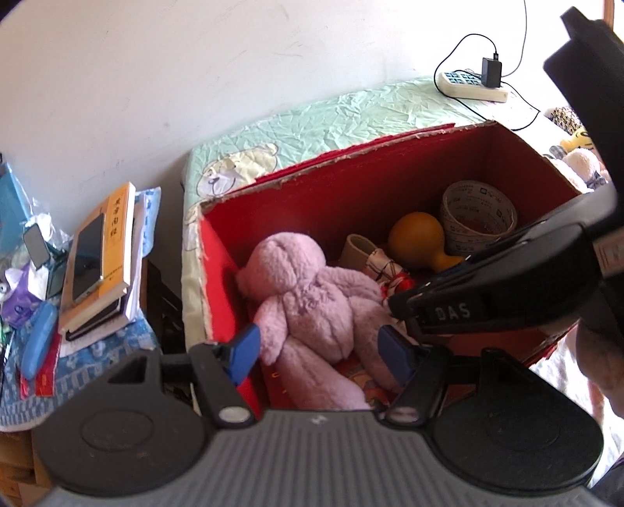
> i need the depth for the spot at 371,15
The spot at 371,15 has a depth from the camera of 447 mm.
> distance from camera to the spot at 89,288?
Measured from the camera, the spot at 89,288 is 313 mm away.
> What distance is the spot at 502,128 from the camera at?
Relative to the camera, the spot at 502,128 sits at a depth of 221 mm.
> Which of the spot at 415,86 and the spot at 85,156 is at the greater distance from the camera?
Between the spot at 415,86 and the spot at 85,156, the greater distance from the camera belongs to the spot at 415,86.
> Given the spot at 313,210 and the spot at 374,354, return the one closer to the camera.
Comparing how far the spot at 313,210 and the spot at 374,354 are from the camera, the nearer is the spot at 374,354.
